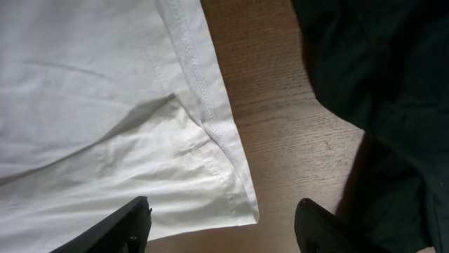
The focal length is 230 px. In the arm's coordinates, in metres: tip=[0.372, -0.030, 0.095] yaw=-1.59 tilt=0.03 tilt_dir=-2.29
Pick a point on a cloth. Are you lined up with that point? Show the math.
Cloth: at (119, 132)
Spot straight below the gripper: (219, 112)
Offset right in the picture ~ -0.087 m
Offset up in the picture ~ -0.019 m
Picture right, in the arm's axes = (cos(yaw), sin(yaw)) = (cos(-1.59), sin(-1.59)) = (-0.019, -1.000)
Picture up, in the arm's axes = (-sin(yaw), cos(yaw)) = (1.000, -0.019)
Move = offset right * picture right + offset up * picture up = -0.087 * (-0.019, -1.000) + (-0.019) * (1.000, -0.019) = (-0.017, 0.087) m
Goal = tip + move = (0.372, -0.030) + (-0.017, 0.087) = (0.355, 0.057) m
Length of the move = sqrt((-0.017)**2 + 0.087**2) = 0.089 m
Lined up (within 0.02 m)? 0.089 >= 0.02, so no
